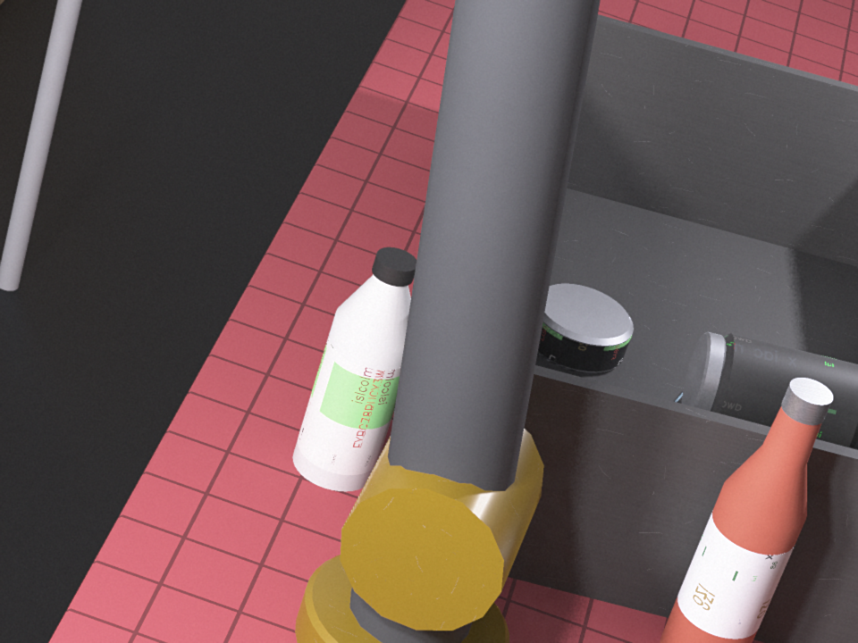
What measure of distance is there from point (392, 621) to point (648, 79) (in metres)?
0.761

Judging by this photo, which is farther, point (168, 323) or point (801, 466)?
point (168, 323)

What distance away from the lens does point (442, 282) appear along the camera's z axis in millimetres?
1588

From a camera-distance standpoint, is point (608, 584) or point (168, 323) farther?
point (168, 323)

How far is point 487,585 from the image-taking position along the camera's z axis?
1.657 meters

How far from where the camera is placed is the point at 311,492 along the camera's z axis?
1.897 meters

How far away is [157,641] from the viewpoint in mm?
1716

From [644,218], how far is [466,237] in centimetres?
82.4

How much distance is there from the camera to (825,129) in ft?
7.650

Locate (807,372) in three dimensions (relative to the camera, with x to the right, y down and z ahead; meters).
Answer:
(0.293, 0.040, 2.045)

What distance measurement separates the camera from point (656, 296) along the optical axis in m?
2.259

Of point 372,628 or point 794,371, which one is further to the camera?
point 794,371

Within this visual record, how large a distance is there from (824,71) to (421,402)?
123.1cm

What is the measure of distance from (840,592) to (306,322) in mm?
483

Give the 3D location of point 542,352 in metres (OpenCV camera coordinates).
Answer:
(0.091, 0.025, 2.121)

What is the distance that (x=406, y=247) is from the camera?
222.0 centimetres

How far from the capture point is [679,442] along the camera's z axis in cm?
180.7
